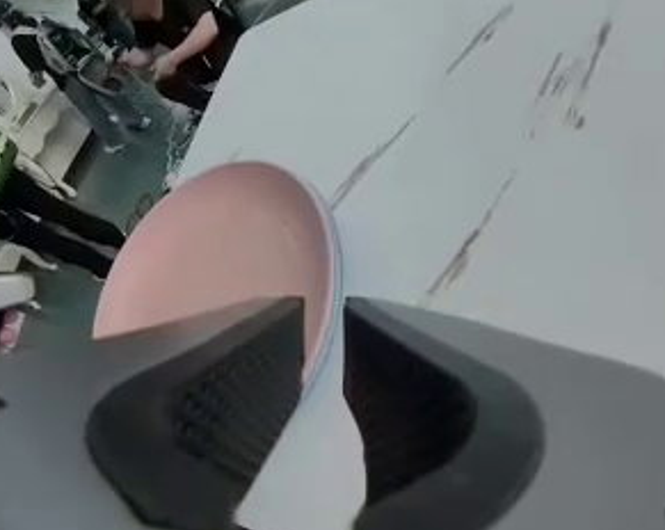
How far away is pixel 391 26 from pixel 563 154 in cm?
27.5

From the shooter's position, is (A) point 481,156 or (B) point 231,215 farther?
(B) point 231,215

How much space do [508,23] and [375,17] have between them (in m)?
0.19

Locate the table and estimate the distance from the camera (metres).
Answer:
[629,129], 0.188 metres

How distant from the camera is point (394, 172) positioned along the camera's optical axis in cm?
28.5

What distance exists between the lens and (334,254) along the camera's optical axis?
0.25 meters

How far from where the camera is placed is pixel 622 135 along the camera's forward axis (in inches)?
7.49

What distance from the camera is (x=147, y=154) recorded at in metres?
2.36

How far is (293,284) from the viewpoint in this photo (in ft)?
0.96

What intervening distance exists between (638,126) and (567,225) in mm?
94

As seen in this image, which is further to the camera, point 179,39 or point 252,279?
point 179,39

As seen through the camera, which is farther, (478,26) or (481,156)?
(478,26)

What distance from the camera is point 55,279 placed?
2385 millimetres

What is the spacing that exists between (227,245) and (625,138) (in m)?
0.35

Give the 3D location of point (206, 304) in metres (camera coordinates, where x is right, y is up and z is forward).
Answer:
(-0.121, -0.043, 0.340)

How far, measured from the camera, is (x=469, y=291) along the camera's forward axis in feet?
0.74

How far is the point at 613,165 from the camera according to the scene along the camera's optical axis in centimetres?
19.1

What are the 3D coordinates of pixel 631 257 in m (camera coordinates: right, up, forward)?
(0.178, -0.009, 0.176)
